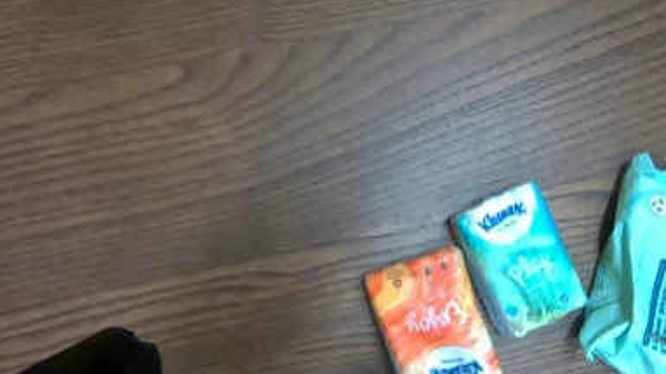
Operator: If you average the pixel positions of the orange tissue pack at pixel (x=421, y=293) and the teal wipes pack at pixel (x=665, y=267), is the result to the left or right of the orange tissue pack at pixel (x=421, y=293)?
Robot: right
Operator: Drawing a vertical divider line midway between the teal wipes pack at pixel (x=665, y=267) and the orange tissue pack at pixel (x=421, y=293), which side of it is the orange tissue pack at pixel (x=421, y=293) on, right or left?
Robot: left
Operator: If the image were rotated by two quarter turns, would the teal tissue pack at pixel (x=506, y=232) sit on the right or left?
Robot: left
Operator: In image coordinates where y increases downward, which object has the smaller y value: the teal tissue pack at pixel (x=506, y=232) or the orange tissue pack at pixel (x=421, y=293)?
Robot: the teal tissue pack
